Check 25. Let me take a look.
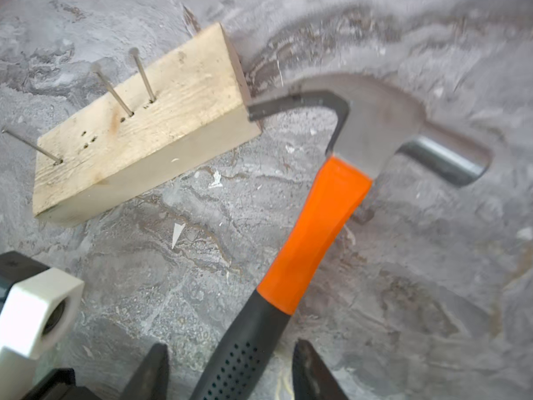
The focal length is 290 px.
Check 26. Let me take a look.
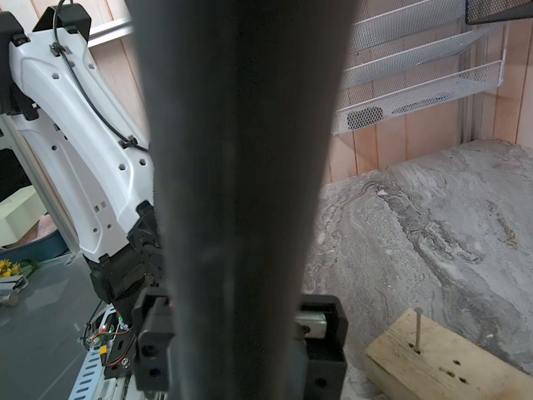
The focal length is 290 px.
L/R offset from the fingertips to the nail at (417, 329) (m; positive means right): +0.179
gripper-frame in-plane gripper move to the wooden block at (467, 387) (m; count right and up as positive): [+0.205, -0.171]
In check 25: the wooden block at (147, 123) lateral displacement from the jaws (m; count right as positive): -0.069
